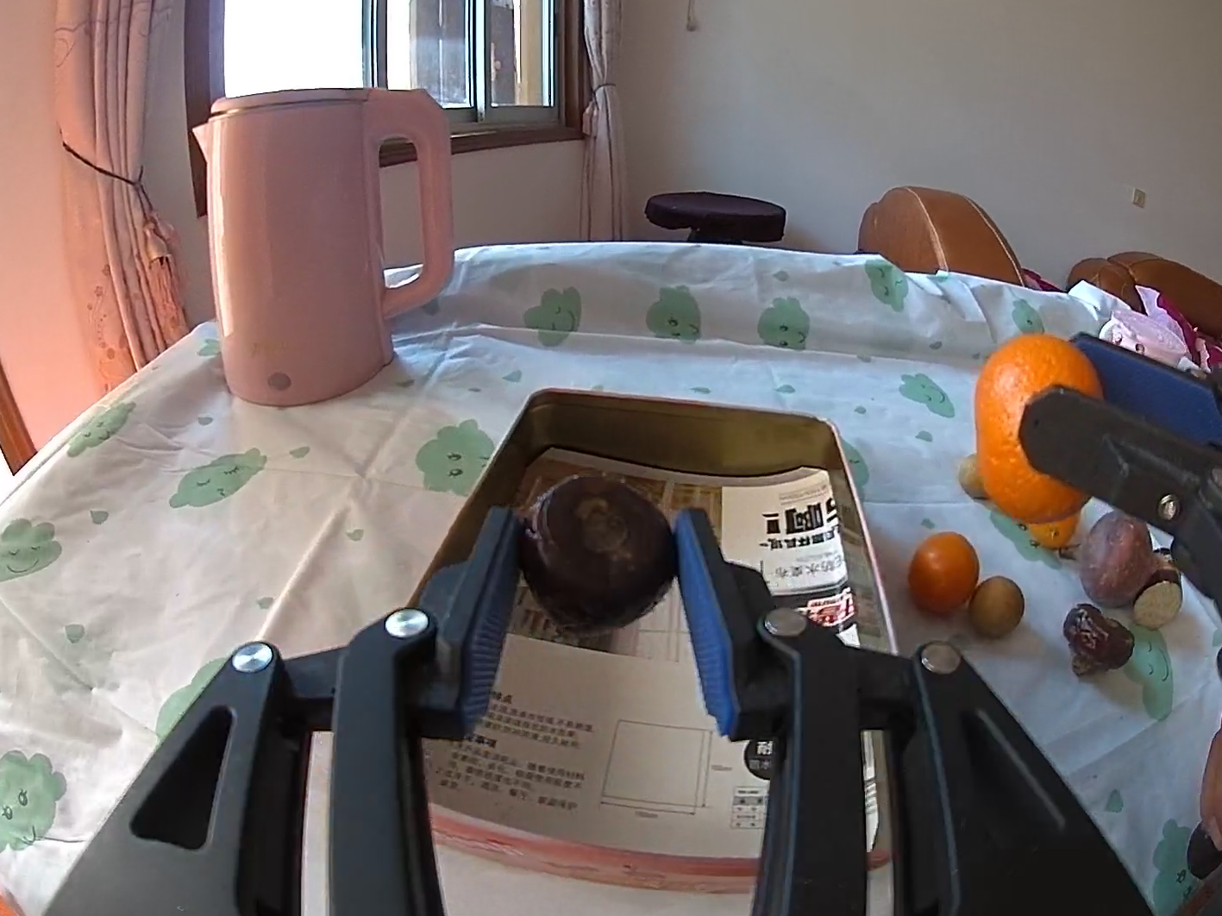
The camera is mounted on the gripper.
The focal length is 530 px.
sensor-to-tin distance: 26.1 centimetres
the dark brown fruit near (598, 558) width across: 3.4 centimetres
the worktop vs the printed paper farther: the worktop
